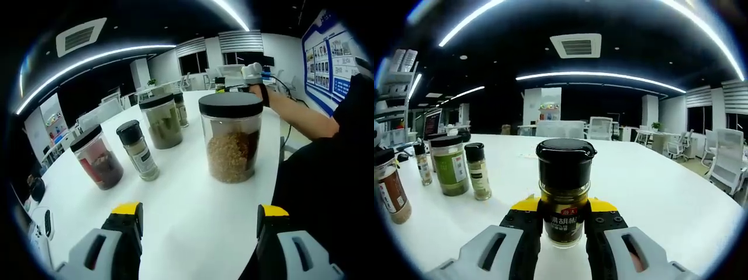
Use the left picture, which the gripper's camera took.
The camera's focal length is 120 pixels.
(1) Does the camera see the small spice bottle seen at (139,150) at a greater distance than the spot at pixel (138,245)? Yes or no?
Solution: Yes
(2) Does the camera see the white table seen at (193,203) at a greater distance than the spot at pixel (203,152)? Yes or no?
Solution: No
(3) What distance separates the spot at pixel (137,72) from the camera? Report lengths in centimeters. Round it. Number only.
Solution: 463
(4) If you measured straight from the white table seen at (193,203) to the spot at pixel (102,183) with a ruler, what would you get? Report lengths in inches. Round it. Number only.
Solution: 8
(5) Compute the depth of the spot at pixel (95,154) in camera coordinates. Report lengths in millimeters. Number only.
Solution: 170
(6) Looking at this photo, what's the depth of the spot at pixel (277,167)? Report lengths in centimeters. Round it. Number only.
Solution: 19
